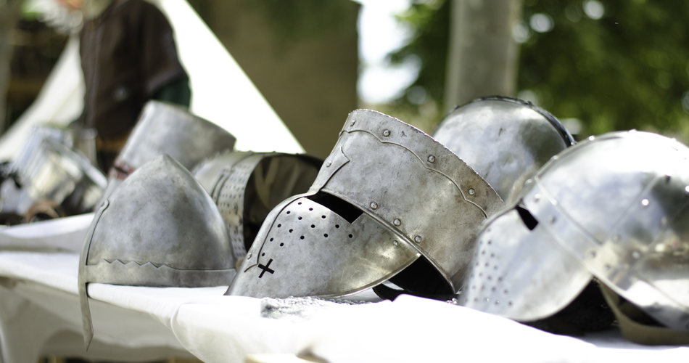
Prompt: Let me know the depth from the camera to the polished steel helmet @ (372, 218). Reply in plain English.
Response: In this image, the depth of the polished steel helmet @ (372, 218) is roughly 112 centimeters.

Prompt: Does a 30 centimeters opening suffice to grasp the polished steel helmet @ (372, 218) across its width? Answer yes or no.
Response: yes

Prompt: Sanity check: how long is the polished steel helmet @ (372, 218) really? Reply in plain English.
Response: Measured along its longest side, the polished steel helmet @ (372, 218) is about 32 centimeters.

